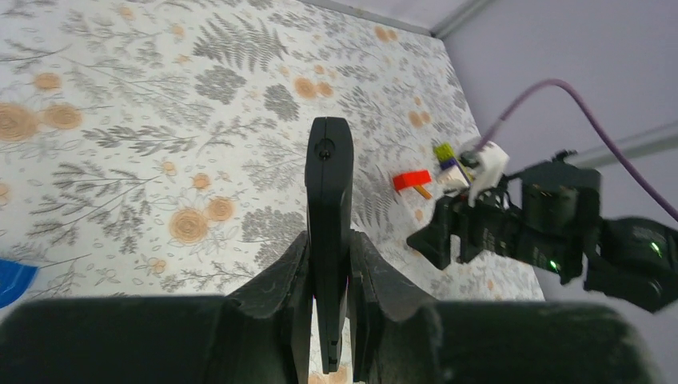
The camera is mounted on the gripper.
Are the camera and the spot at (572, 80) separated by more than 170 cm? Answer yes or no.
No
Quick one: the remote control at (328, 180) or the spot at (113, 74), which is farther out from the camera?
The spot at (113, 74) is the farther one.
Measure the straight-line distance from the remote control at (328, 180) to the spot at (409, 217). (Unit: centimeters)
52.1 cm
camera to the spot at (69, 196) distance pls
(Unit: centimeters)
Looks like 32.0 cm.
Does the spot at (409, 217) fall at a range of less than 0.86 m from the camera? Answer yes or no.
Yes
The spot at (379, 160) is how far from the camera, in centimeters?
The depth is 59.8 cm.
